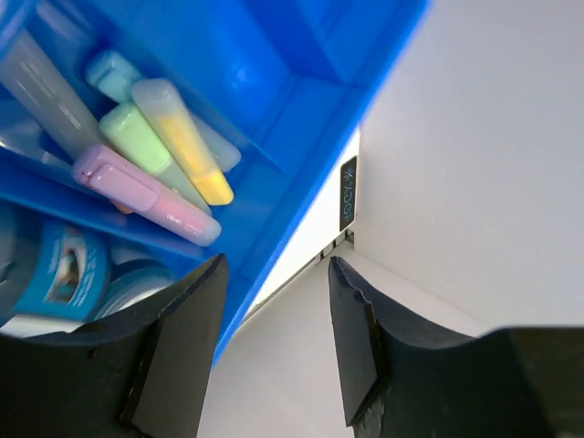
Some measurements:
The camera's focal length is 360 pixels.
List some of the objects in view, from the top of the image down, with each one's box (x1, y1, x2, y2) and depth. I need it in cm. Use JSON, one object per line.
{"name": "blue plastic organizer", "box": [0, 0, 426, 359], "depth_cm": 29.3}
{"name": "yellow highlighter", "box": [131, 78, 234, 205], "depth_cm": 18.8}
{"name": "green highlighter", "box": [99, 103, 211, 214], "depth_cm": 19.0}
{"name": "pink highlighter", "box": [72, 145, 221, 246], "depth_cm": 18.2}
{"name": "blue labeled jar", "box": [0, 201, 110, 332], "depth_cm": 16.3}

